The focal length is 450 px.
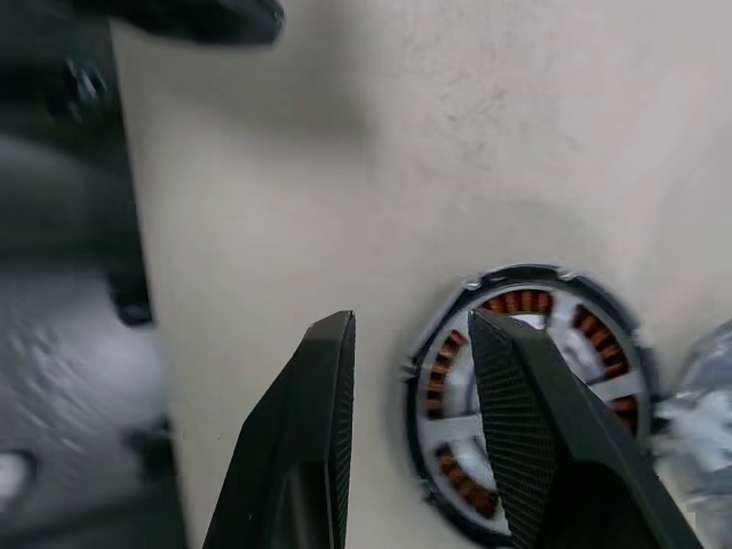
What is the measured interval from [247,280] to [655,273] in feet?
0.524

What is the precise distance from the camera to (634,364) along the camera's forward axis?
149 millimetres

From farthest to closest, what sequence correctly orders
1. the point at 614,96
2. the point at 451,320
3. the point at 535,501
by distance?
the point at 614,96 > the point at 451,320 > the point at 535,501

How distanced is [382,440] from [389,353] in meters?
0.029

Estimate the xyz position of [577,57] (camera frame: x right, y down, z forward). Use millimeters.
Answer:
(88, -90, 185)

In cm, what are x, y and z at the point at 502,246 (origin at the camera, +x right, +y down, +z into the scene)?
(5.3, -1.1, 17.2)

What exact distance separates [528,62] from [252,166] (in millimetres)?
118

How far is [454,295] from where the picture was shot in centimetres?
14.6

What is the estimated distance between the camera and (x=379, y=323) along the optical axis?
6.24 inches

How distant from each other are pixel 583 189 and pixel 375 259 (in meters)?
0.090

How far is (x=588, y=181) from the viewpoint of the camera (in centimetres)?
18.1

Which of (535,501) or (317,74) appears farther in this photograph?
(317,74)

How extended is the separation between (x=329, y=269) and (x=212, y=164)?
5.4 cm

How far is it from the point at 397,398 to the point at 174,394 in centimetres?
7.5

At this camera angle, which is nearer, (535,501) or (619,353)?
(535,501)

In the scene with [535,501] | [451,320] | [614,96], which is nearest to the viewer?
[535,501]

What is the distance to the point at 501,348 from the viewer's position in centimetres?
8.2

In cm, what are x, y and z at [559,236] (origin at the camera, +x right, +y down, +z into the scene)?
(7.7, -1.6, 17.7)

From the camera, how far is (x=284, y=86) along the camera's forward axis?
0.527 feet

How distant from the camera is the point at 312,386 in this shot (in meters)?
0.070

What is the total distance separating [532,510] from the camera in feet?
0.218

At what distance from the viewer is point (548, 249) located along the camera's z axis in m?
0.175

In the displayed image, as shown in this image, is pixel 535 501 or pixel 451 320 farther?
pixel 451 320
